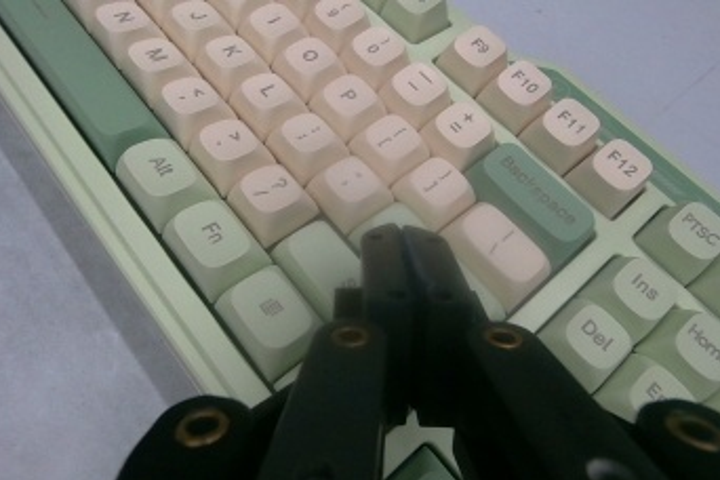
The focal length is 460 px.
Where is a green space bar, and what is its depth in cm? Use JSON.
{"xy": [100, 100], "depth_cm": 12.2}
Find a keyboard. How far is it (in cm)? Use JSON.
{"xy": [251, 127], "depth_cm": 12.9}
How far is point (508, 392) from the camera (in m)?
0.060
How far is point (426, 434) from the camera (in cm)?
9.0
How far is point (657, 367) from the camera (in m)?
0.107
